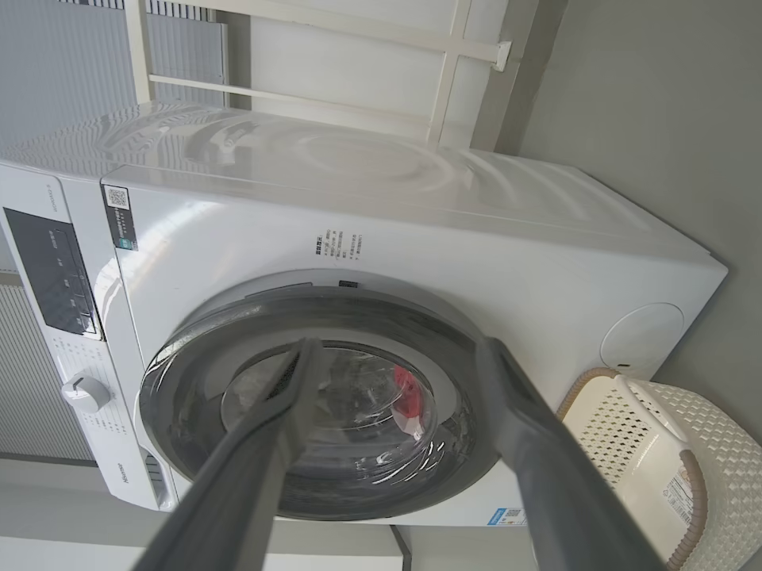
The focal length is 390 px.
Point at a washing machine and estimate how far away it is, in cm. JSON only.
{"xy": [223, 232], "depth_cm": 37.2}
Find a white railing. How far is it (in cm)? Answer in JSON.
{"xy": [448, 44], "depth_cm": 95.4}
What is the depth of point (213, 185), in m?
0.365
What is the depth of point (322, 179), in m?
0.424
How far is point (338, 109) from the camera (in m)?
1.036
